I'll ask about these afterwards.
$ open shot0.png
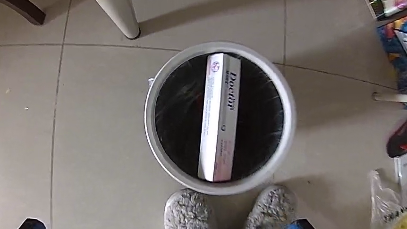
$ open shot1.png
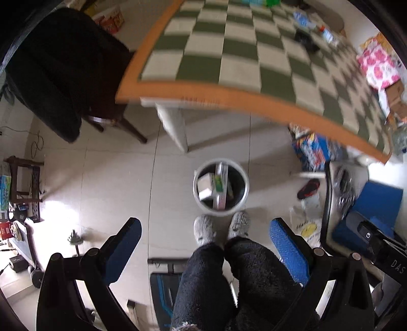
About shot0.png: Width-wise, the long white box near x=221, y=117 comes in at 0.06m.
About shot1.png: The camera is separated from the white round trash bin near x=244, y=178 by 0.69m.
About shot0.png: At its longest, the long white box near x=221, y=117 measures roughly 0.21m.
